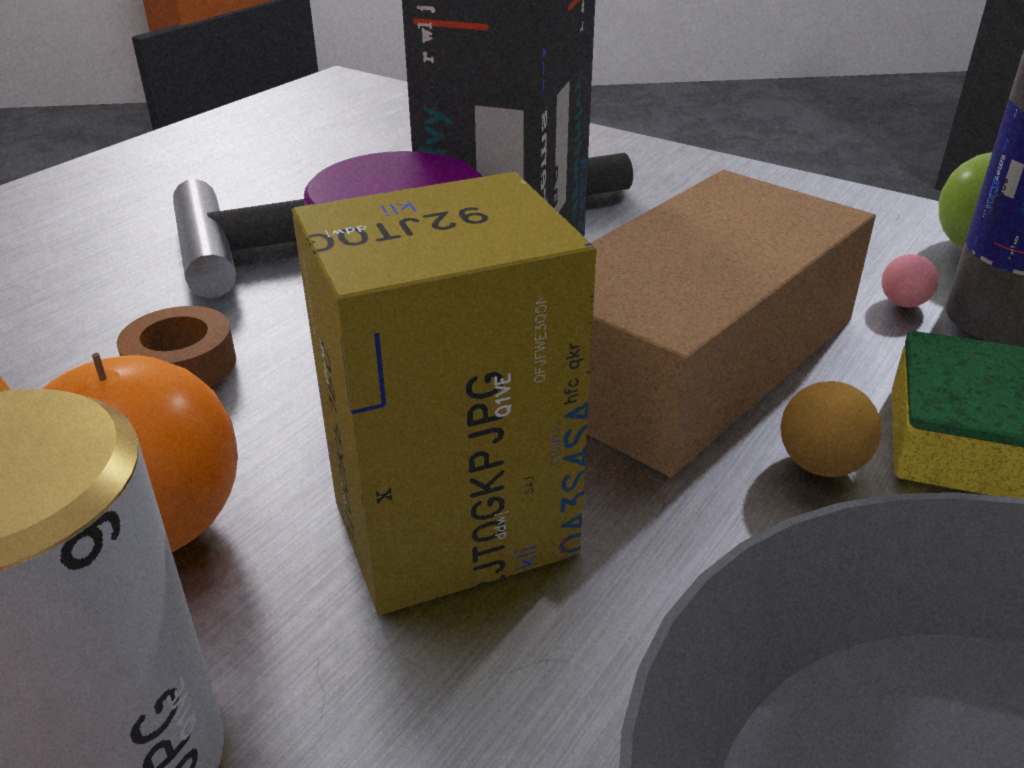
Is the ball at [910, 280] further back in the scene than point [332, 30]?
Answer: No
Which is farther away in this picture, point [698, 189] or point [126, 146]? Tell me briefly.
Answer: Point [126, 146] is further.
Range to the box at [714, 310]? Tell me briefly.
Answer: It's about 15.2 inches away.
Need to know how much deeper point [68, 89] is than point [889, 377]. Tell me briefly.
Answer: 97.3 inches, approximately.
